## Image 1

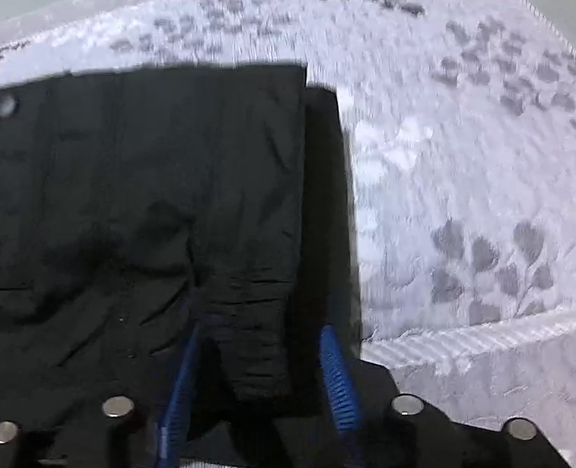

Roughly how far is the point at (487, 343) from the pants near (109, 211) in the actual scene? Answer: 19.8 cm
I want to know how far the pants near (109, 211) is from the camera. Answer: 14.4 cm
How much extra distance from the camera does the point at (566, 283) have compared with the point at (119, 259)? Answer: 4.9 cm
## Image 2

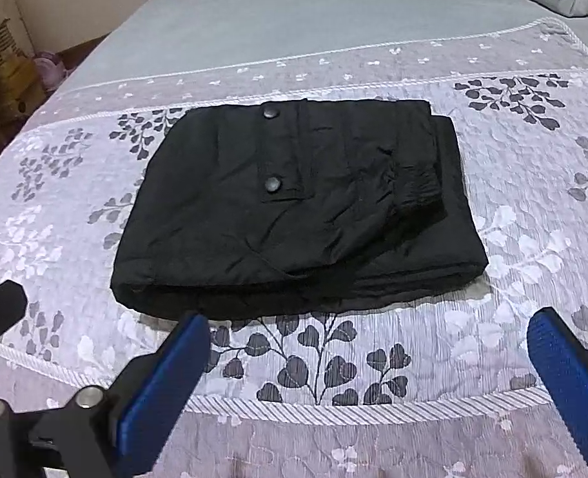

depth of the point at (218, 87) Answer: 68.3 cm
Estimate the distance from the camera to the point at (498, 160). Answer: 40.9 cm
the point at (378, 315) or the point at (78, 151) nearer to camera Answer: The point at (378, 315)
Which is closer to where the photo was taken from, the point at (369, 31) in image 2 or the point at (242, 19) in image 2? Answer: The point at (369, 31) in image 2
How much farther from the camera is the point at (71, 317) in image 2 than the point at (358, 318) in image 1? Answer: 19.3 cm
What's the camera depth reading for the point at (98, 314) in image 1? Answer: 14.3 cm
